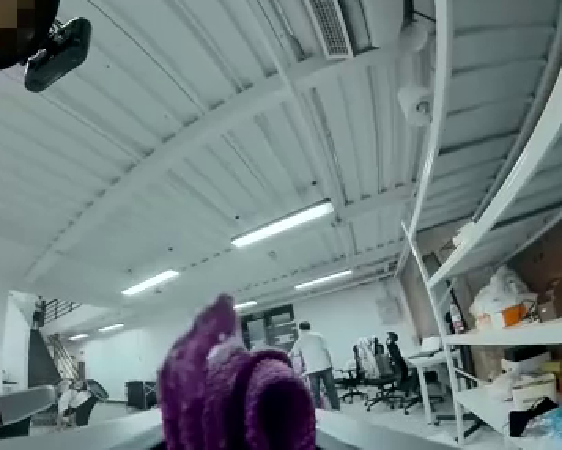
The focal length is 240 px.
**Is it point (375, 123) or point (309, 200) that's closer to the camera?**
point (375, 123)

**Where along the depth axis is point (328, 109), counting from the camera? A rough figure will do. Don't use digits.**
two hundred seven centimetres

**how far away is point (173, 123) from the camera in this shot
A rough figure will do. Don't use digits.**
one hundred eighty centimetres

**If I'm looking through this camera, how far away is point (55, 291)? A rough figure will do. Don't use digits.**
three hundred centimetres

